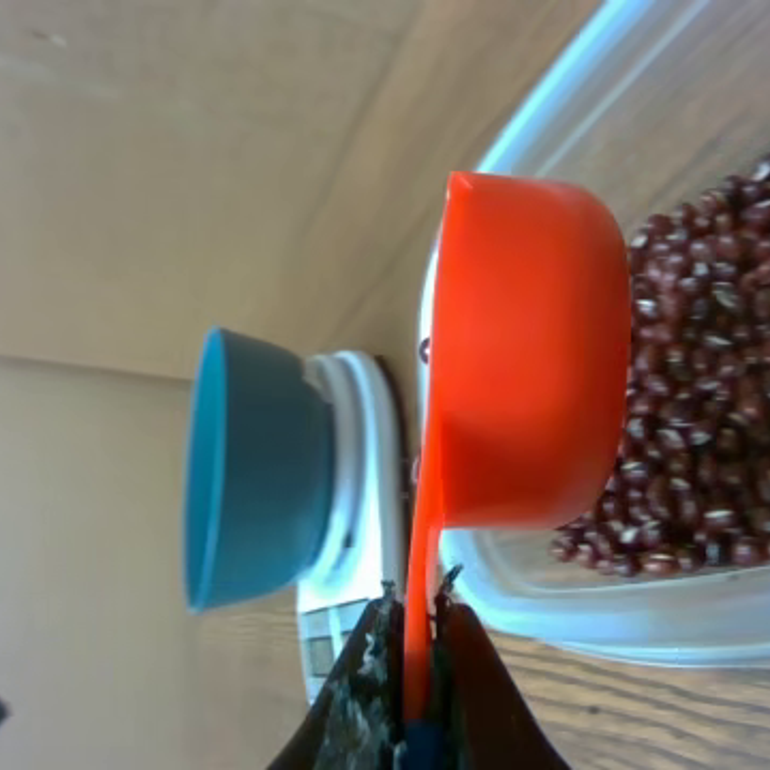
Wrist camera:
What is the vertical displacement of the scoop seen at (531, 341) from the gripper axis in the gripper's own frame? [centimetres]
3.8 cm up.
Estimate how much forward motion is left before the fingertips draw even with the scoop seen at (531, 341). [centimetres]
1.4 cm.
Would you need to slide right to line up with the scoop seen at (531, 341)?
Yes.
